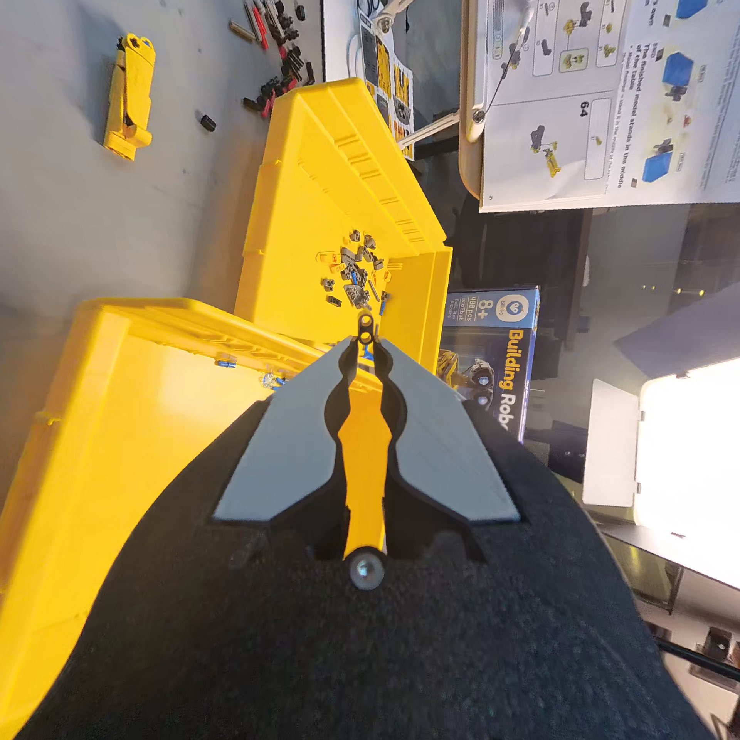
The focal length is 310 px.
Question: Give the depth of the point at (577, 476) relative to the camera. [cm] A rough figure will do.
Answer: 46 cm

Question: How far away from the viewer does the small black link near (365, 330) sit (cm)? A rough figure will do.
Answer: 15 cm

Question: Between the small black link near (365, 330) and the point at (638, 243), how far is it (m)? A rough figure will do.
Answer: 3.93 m

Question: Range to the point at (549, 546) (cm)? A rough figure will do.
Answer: 6 cm

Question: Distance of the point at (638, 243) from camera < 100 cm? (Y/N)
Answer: N

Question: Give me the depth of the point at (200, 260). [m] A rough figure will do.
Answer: 0.25 m

